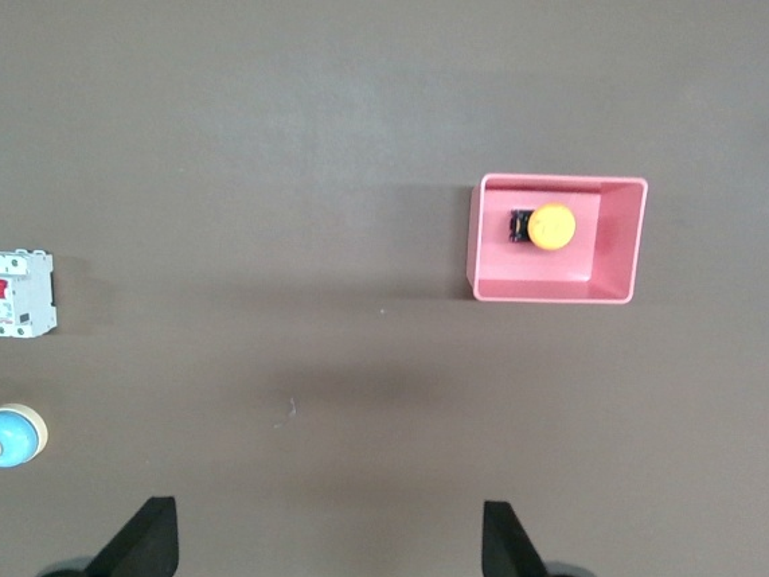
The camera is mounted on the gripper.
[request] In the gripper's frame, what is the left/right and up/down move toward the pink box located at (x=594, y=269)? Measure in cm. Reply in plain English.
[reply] The alignment correction needed for the pink box located at (x=594, y=269) in the gripper frame is 24.2 centimeters to the right and 7.3 centimeters up.
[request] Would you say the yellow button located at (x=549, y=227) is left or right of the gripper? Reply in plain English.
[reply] In the photo, the yellow button located at (x=549, y=227) is found to the right of the gripper.
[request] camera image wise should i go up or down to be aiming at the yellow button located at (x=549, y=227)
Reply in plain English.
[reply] To face the yellow button located at (x=549, y=227) head-on, the arm should shift in its camera frame up.
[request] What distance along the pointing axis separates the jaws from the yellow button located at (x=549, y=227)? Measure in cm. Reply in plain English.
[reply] Looking down the gripper's axis, the fingertips are behind the yellow button located at (x=549, y=227) by 28.4 centimeters.
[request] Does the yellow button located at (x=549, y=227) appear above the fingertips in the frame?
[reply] Yes.
